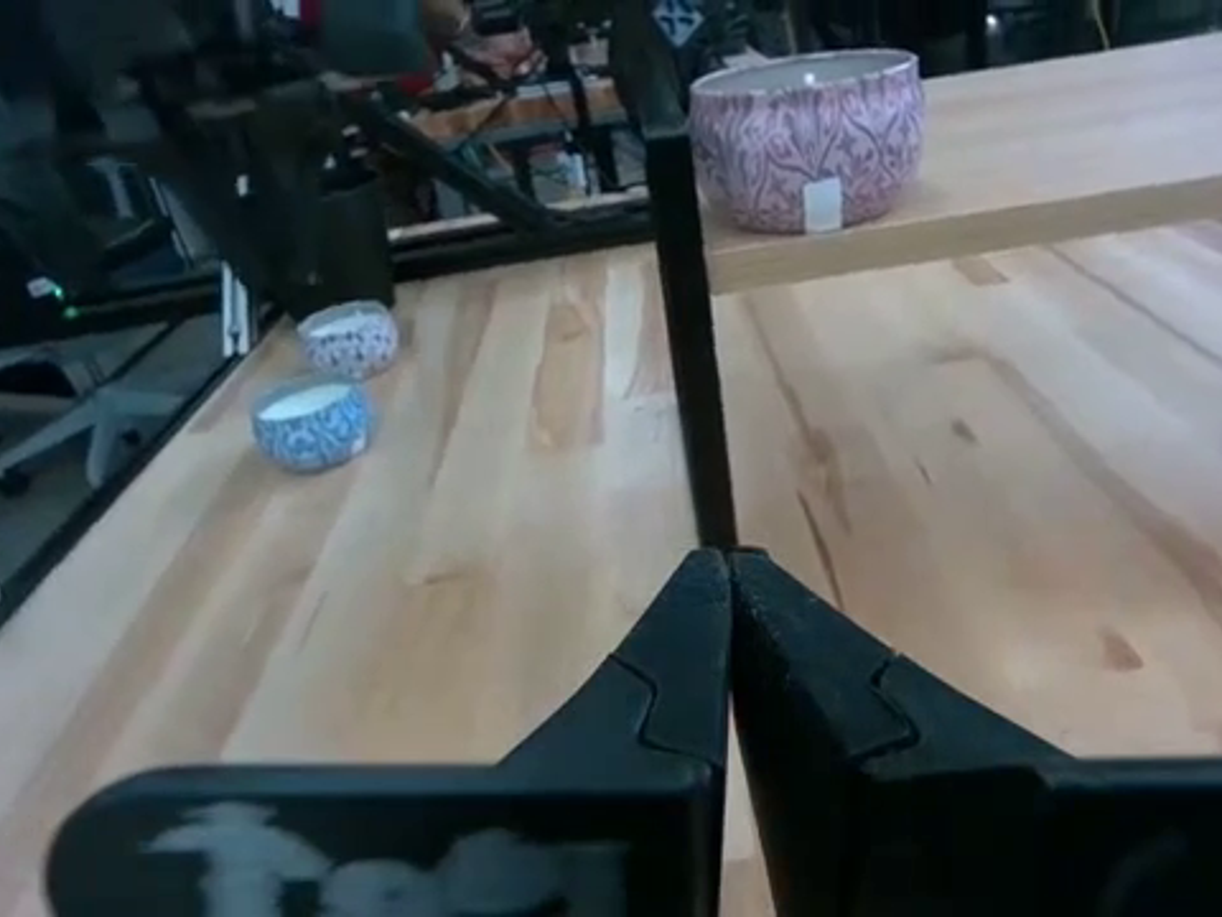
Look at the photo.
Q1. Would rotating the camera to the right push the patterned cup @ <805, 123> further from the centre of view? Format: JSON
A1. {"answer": "no"}

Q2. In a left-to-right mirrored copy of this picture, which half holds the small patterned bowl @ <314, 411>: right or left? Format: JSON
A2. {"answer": "right"}

